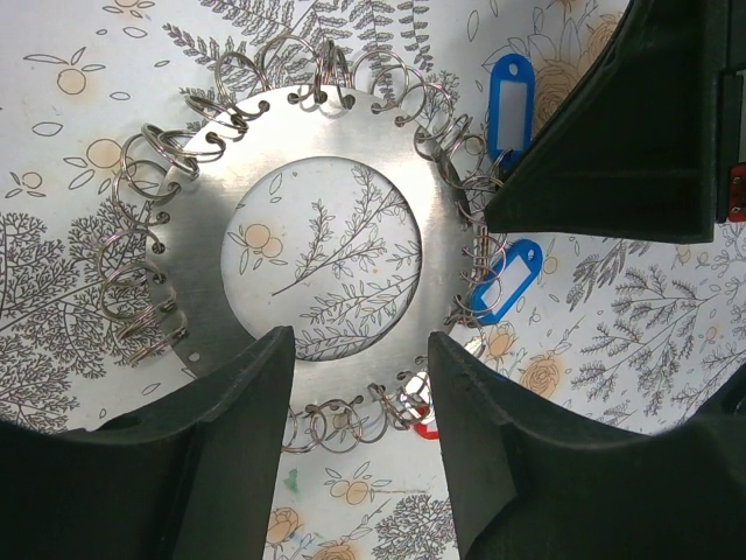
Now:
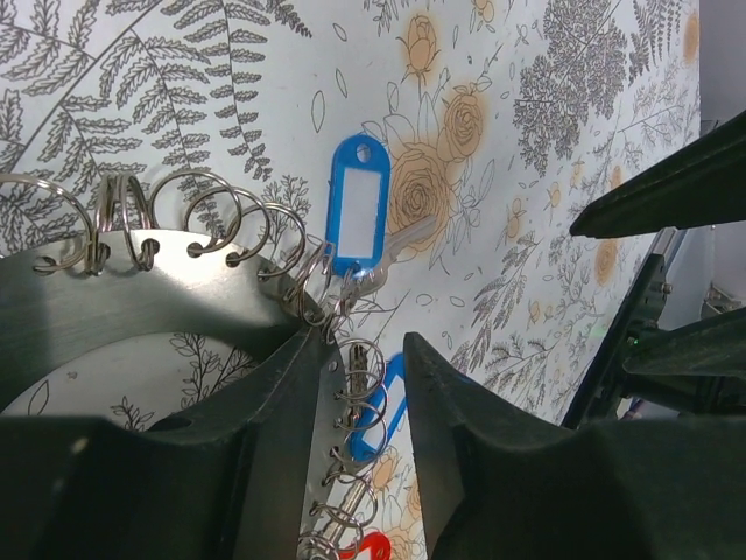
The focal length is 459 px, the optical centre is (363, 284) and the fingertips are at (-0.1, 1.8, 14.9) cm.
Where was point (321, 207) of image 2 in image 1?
[468, 100]
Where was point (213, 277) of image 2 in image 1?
[385, 130]
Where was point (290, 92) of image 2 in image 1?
[452, 10]
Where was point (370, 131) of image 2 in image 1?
[515, 45]
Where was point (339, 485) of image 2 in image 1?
[461, 328]
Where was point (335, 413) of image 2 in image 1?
[460, 267]
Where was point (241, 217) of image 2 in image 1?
[408, 93]
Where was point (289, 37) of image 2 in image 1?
out of view
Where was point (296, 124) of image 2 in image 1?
[455, 33]
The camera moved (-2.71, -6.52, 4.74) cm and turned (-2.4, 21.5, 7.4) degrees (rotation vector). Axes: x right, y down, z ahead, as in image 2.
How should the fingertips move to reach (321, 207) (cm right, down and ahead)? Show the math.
Match in image 1: (468, 100)
Lens distortion: small
Corrected for the turn = (468, 100) rotated by (2.4, -21.5, -7.4) degrees = (268, 77)
Parallax in y = 77 − 207 = -130 px
Pixels from centre = 77 − 284 = -207 px
Depth = (focal length × move down − pixels from centre × move ahead) ÷ parallax = (459 × (-6.52) − (-207) × 4.74) ÷ (-130) = (-2992.68 − (-981.18)) ÷ (-130) = -2011.5 ÷ (-130) = 15.5 cm
Right of the camera = (x − centre x) × depth ÷ focal length = (321 − 363) × 15.5 ÷ 459 = -1.4 cm
Down from the camera = (y − centre y) × depth ÷ focal length = (207 − 284) × 15.5 ÷ 459 = -2.6 cm
From the fingertips = (right, down, depth) − fingertips = (-1.4, -2.6, 15.5) − (-0.1, 1.8, 14.9) = (-1.3, -4.4, 0.6) cm
Between the fingers? no
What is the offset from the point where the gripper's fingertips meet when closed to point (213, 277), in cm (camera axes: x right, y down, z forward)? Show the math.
Match in image 1: (385, 130)
Lens distortion: small
Corrected for the turn = (385, 130) rotated by (2.4, -21.5, -7.4) degrees = (183, 108)
Parallax in y = 108 − 277 = -169 px
Pixels from centre = 108 − 284 = -176 px
Depth = (focal length × move down − pixels from centre × move ahead) ÷ parallax = (459 × (-6.52) − (-176) × 4.74) ÷ (-169) = (-2992.68 − (-834.24)) ÷ (-169) = -2158.44 ÷ (-169) = 12.8 cm
Right of the camera = (x − centre x) × depth ÷ focal length = (213 − 363) × 12.8 ÷ 459 = -4.2 cm
Down from the camera = (y − centre y) × depth ÷ focal length = (277 − 284) × 12.8 ÷ 459 = -0.2 cm
From the fingertips = (right, down, depth) − fingertips = (-4.2, -0.2, 12.8) − (-0.1, 1.8, 14.9) = (-4.1, -2.0, -2.1) cm
Between the fingers? no
